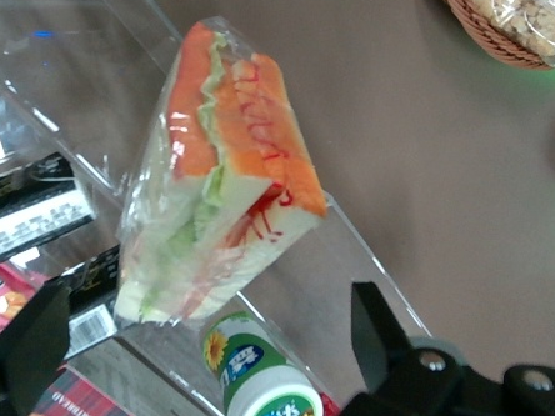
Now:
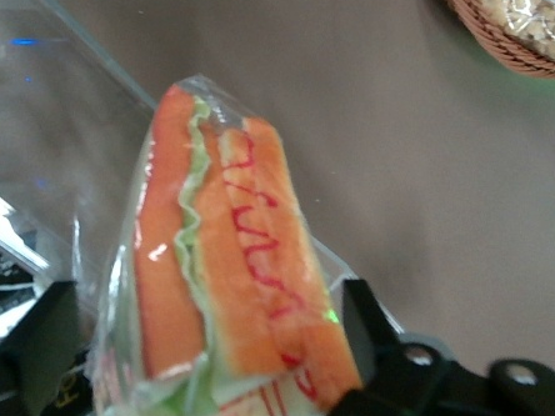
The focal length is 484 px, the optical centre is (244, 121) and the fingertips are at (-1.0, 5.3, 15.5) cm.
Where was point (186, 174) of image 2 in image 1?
[207, 75]
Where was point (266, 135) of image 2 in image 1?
[269, 64]
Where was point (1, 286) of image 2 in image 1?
[48, 179]
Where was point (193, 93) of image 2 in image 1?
[213, 28]
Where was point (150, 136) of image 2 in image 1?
[180, 54]
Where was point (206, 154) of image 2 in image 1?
[223, 68]
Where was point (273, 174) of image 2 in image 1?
[275, 84]
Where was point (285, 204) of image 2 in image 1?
[280, 103]
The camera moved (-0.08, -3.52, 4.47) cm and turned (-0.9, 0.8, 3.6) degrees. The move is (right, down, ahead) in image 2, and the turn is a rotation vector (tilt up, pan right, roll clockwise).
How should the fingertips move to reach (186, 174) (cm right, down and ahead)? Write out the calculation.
Match in image 1: (207, 75)
Lens distortion: small
Corrected for the turn = (207, 75) rotated by (0.9, -0.8, -3.6) degrees = (197, 70)
Parallax in y = 70 - 174 = -104 px
Pixels from centre = 70 - 121 = -51 px
Depth = (focal length * move down - pixels from centre * move ahead) / parallax = (484 * (-3.52) - (-51) * 4.47) / (-104) = (-1703.68 - (-227.97)) / (-104) = -1475.71 / (-104) = 14.2 cm
Right of the camera = (x - centre x) * depth / focal length = (186 - 244) * 14.2 / 484 = -1.7 cm
Down from the camera = (y - centre y) * depth / focal length = (174 - 121) * 14.2 / 484 = 1.6 cm
From the fingertips = (right, down, depth) - fingertips = (-1.7, 1.6, 14.2) - (-1.0, 5.3, 15.5) = (-0.7, -3.7, -1.3) cm
If I closed now, would that point be between the fingertips? no
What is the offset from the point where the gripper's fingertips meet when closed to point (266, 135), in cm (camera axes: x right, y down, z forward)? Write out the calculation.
Match in image 1: (269, 64)
Lens distortion: small
Corrected for the turn = (269, 64) rotated by (0.9, -0.8, -3.6) degrees = (258, 55)
Parallax in y = 55 - 135 = -80 px
Pixels from centre = 55 - 121 = -66 px
Depth = (focal length * move down - pixels from centre * move ahead) / parallax = (484 * (-3.52) - (-66) * 4.47) / (-80) = (-1703.68 - (-295.02)) / (-80) = -1408.66 / (-80) = 17.6 cm
Right of the camera = (x - centre x) * depth / focal length = (266 - 244) * 17.6 / 484 = 0.8 cm
Down from the camera = (y - centre y) * depth / focal length = (135 - 121) * 17.6 / 484 = 0.5 cm
From the fingertips = (right, down, depth) - fingertips = (0.8, 0.5, 17.6) - (-1.0, 5.3, 15.5) = (1.8, -4.8, 2.1) cm
If I closed now, would that point be between the fingertips? no
